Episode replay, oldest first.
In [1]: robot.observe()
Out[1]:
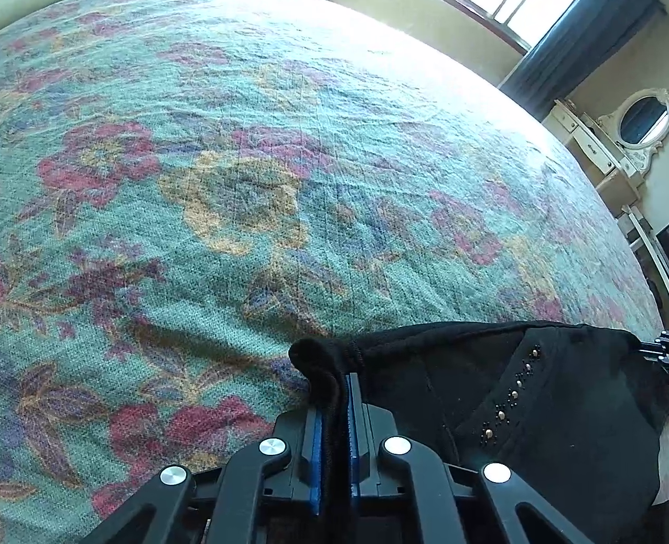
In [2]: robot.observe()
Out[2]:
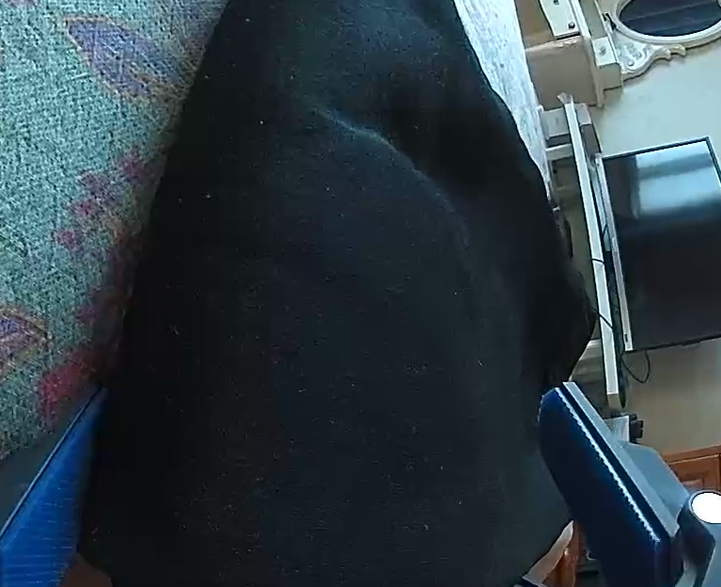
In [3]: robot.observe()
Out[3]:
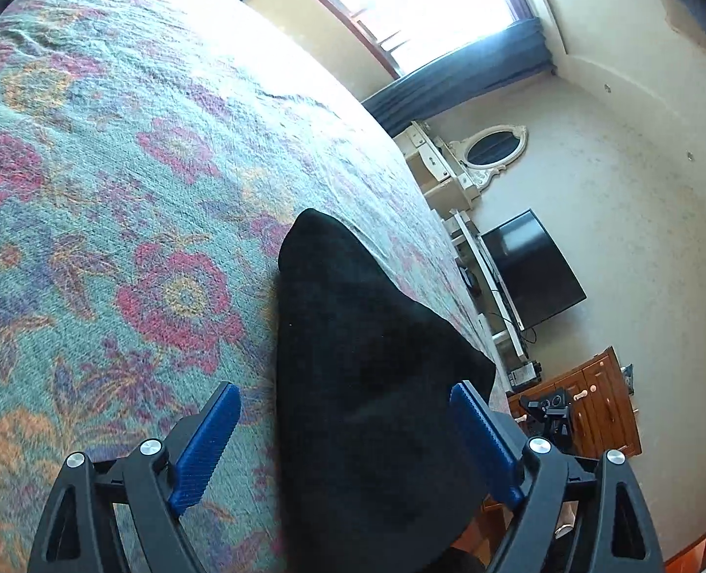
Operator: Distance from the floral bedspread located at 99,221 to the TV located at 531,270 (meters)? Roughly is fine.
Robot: 2.22 meters
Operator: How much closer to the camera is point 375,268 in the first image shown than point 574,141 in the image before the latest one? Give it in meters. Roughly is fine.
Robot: 1.93 meters
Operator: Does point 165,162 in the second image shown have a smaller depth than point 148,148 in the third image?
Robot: Yes
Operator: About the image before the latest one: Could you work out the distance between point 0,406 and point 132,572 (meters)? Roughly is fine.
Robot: 0.03 meters
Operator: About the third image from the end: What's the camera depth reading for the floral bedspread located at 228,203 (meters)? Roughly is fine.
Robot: 0.16 meters
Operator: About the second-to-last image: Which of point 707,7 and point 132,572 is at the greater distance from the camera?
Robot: Point 707,7
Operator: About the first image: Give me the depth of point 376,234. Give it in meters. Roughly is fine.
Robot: 0.20 meters
